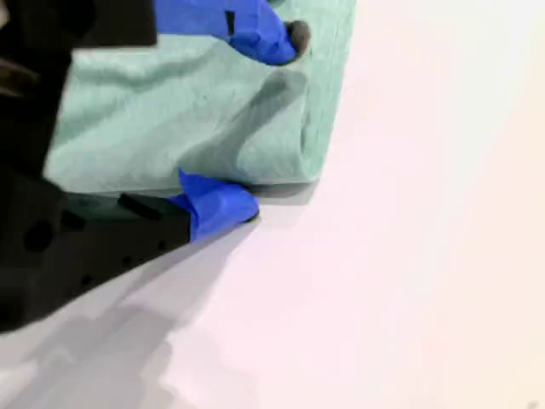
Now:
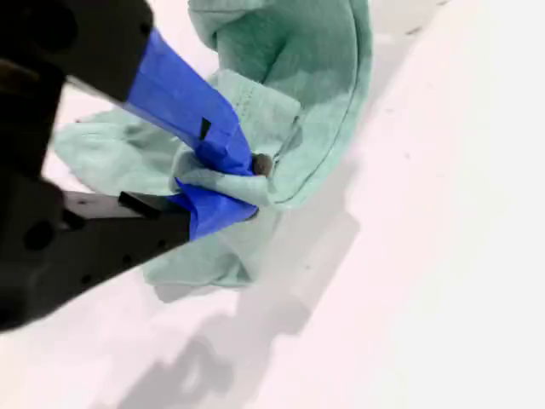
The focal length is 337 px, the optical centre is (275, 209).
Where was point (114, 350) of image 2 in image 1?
out of view
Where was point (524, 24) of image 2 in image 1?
out of view
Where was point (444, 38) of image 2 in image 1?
out of view
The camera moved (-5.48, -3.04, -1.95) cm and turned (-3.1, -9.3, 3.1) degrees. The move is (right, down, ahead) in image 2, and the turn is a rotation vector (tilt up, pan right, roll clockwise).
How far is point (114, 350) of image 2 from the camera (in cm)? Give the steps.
Same point in image 1: out of view, so can't triangulate
Estimated depth ~ 18.1 cm
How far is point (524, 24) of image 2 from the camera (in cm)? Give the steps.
Same point in image 1: out of view, so can't triangulate
Estimated depth ~ 16.7 cm
